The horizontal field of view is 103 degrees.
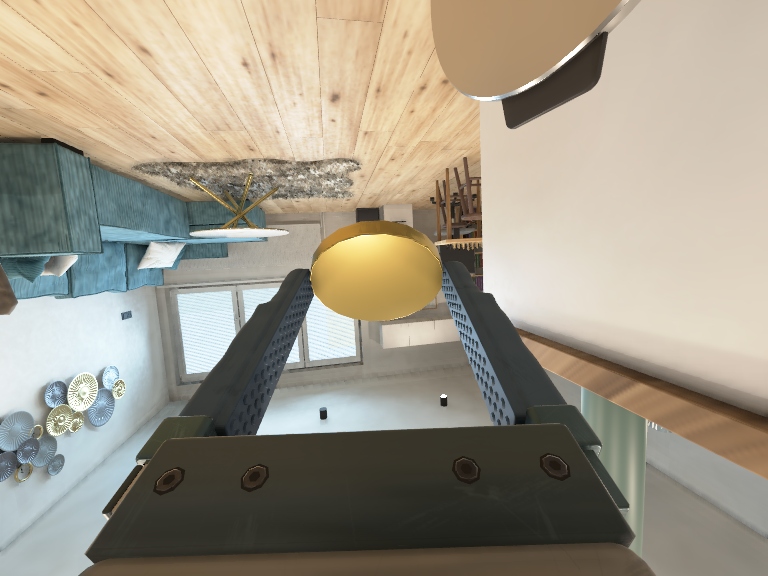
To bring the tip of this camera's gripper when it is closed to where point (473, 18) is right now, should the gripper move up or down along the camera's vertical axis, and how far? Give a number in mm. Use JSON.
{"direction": "up", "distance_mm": 220}

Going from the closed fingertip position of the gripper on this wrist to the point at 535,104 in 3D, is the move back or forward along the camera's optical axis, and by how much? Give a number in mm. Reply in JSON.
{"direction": "forward", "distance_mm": 47}

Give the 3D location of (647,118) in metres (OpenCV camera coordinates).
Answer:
(0.279, -0.180, 0.322)

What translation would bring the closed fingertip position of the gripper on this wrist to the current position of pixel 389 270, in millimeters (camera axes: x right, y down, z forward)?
(7, -4, -8)

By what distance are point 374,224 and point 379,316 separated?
0.222ft

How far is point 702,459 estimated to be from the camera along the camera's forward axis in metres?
2.24

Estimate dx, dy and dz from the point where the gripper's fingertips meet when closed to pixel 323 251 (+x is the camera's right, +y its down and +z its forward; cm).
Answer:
(-2.6, -1.3, -2.0)

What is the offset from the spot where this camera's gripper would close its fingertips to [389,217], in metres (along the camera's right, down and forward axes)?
(0.078, -0.951, 3.957)

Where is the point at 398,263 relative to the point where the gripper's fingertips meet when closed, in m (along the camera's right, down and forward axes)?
(0.011, -0.008, -0.012)

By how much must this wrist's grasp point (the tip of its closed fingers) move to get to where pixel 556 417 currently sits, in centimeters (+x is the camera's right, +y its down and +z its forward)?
(4.4, 3.5, -9.7)

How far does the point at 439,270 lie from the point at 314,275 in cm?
6.6

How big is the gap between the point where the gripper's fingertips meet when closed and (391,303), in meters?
0.02

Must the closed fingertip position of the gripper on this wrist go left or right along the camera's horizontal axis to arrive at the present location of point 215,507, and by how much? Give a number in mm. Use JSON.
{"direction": "left", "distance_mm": 23}

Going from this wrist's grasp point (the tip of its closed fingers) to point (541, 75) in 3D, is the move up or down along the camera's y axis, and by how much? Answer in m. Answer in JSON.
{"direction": "up", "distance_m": 0.138}

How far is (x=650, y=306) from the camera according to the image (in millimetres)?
333

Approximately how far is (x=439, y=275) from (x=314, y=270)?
0.07m

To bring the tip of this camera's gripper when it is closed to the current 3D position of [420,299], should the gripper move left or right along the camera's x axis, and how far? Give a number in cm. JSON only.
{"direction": "right", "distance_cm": 2.6}

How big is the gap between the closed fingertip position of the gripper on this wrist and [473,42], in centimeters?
23.4

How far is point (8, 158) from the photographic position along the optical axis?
1549 mm

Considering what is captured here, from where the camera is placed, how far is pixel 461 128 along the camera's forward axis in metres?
1.75
